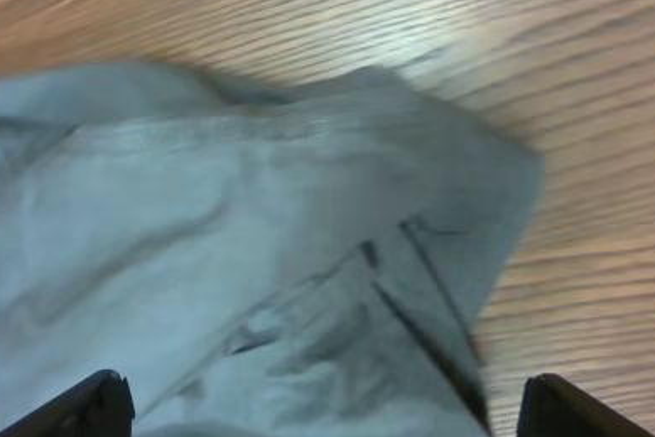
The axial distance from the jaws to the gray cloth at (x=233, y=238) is 93 millimetres.
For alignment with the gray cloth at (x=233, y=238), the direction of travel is left.
